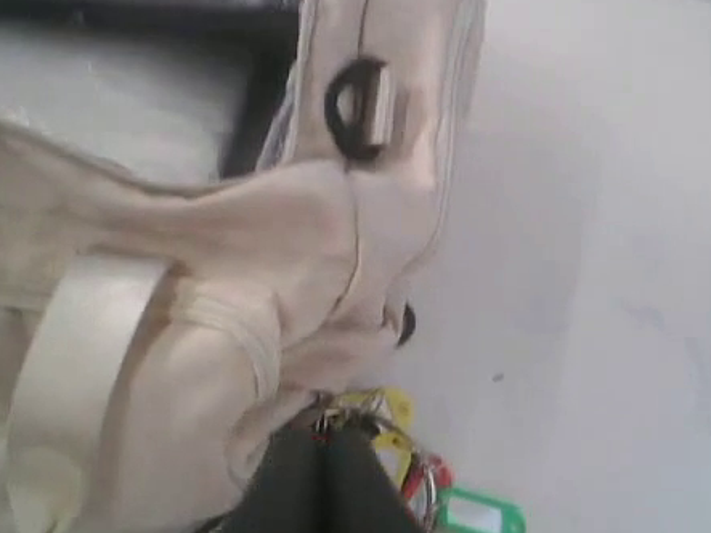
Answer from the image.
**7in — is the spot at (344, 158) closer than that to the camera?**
no

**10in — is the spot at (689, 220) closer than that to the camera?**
no

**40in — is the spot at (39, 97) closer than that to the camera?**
yes

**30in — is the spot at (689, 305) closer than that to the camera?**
yes

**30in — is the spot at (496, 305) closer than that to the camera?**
yes

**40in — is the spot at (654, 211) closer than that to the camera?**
yes

